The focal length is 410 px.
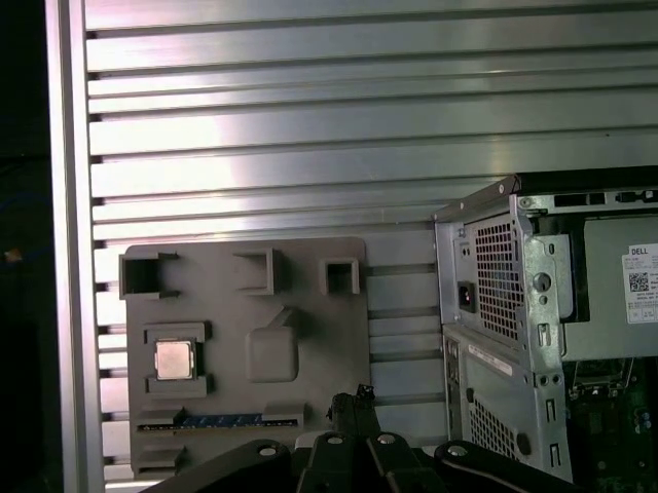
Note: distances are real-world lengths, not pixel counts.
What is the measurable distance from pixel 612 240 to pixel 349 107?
0.249 metres

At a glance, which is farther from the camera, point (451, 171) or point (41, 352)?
point (41, 352)

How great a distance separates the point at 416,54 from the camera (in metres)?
0.385

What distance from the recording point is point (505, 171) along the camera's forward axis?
38.2cm

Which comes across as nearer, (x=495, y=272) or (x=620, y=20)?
(x=495, y=272)

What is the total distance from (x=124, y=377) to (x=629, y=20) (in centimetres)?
58.5

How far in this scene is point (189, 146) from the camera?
1.257 ft

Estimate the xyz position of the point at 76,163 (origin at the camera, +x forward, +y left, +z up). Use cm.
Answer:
(38.1, 23.7, 8.4)

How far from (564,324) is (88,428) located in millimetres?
404

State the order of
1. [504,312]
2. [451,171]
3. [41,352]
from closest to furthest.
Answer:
[504,312]
[451,171]
[41,352]

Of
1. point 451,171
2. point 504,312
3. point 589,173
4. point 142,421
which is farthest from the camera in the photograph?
point 451,171

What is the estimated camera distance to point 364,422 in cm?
13.5

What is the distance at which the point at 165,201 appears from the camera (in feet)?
1.253

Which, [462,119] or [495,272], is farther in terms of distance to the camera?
[462,119]

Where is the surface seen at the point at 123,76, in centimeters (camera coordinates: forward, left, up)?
(38.6, 19.5, 16.8)

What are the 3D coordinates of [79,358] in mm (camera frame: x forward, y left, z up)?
(379, 233, -100)

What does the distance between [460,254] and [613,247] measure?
137 mm

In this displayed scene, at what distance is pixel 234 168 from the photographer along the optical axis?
0.382m

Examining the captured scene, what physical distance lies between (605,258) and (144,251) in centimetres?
35.2

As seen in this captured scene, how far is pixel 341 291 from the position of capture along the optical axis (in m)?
0.363

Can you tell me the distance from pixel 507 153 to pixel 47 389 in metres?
1.418

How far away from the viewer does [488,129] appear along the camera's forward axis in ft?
1.257

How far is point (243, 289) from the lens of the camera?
365mm
